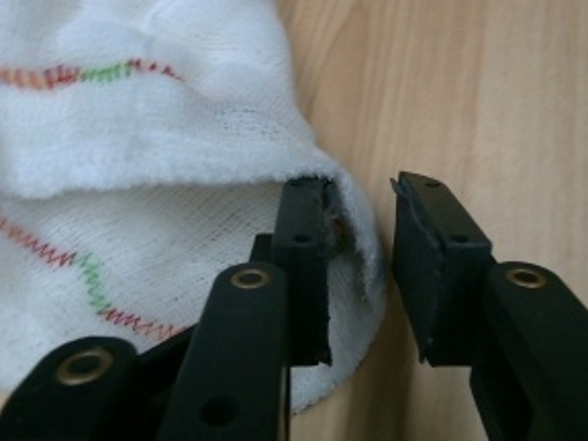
The distance between the lens and the spot at pixel x=384, y=190 is 11.0 centimeters.
The distance between the lens and the spot at pixel x=407, y=99 is 12.4 centimeters.
The distance between the lens and the spot at pixel x=9, y=66 is 12.0 centimeters.
The distance between the lens and the spot at pixel x=188, y=25 is 12.3 centimeters.
